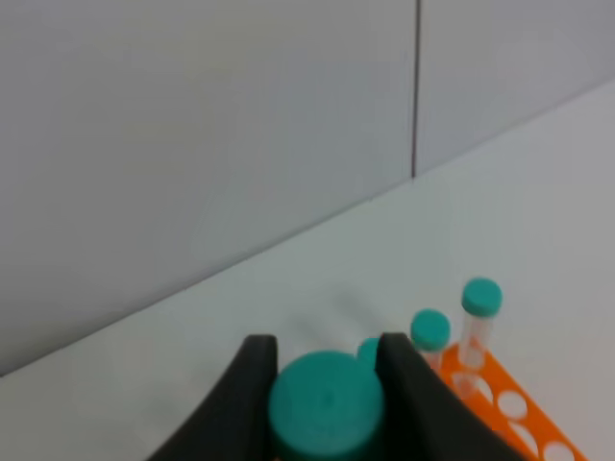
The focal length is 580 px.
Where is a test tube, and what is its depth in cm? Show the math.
Position in the image: (430, 327)
Edge pixels: (410, 332), (447, 344)
Apparent span = √((447 − 410)² + (344 − 332)²) = 39 px
True span ≈ 2.1 cm
Depth = focal length × true span ÷ apparent span = 580 × 2.1 ÷ 39 = 31.2 cm
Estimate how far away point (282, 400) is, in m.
0.098
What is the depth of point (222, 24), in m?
0.411
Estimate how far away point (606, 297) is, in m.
0.445
